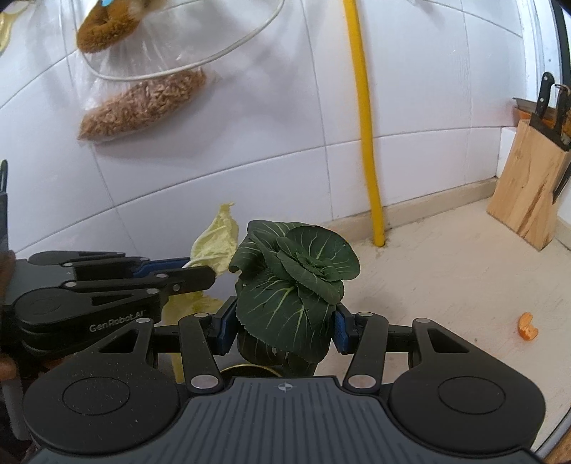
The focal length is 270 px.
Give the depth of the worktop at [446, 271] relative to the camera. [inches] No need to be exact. 14 in
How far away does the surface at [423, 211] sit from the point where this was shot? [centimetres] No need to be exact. 45 cm
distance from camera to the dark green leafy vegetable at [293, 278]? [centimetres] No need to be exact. 11 cm
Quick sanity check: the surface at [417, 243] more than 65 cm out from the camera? No
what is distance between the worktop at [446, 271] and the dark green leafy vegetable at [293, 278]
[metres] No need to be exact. 0.34 m
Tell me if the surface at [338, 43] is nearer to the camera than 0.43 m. Yes
